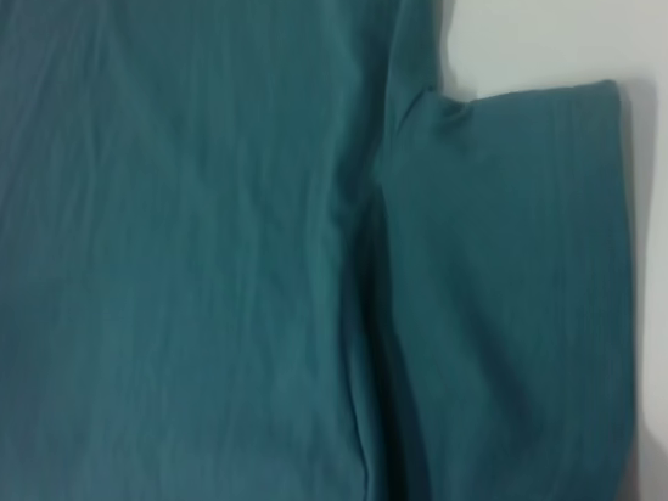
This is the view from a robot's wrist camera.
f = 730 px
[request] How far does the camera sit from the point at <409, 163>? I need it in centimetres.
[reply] 28.2cm
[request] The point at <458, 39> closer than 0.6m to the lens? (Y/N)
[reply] Y
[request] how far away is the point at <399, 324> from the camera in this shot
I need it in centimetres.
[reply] 26.6cm
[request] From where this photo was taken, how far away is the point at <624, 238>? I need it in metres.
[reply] 0.224m
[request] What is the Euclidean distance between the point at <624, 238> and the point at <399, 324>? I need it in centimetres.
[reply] 8.3cm
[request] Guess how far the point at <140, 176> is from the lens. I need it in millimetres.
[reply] 401mm
